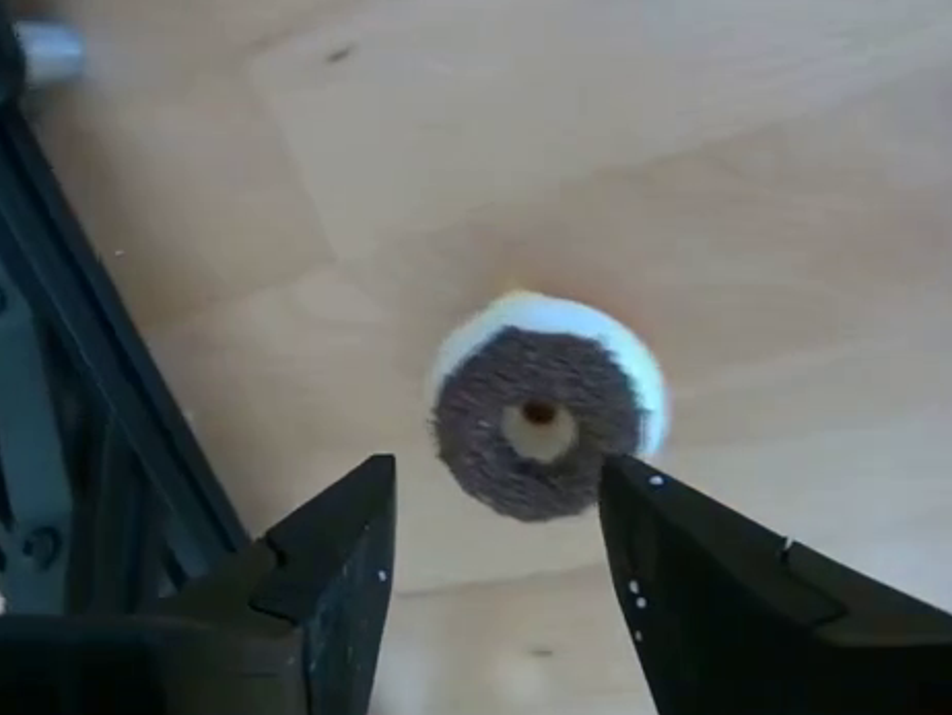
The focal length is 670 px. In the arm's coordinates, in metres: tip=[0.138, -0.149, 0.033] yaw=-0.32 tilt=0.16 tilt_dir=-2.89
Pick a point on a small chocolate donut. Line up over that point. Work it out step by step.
Small chocolate donut: at (538, 406)
Spot straight below the gripper: (487, 400)
Error right in the picture ≈ 0.010 m
Error up in the picture ≈ -0.001 m
Picture right, in the arm's axes = (cos(yaw), sin(yaw)) = (cos(-0.32), sin(-0.32)) = (0.949, -0.315)
Picture up, in the arm's axes = (-sin(yaw), cos(yaw)) = (0.315, 0.949)
Move = error right · picture right + error up · picture up = 0.010 · (0.949, -0.315) + (-0.001) · (0.315, 0.949) = (0.009, -0.004) m
New position = tip + move = (0.138, -0.149) + (0.009, -0.004) = (0.147, -0.153) m
Distance to move = √(0.009² + (-0.004)²) = 0.010 m
Lined up to begin with (within 0.02 m)? 0.010 < 0.02, so yes
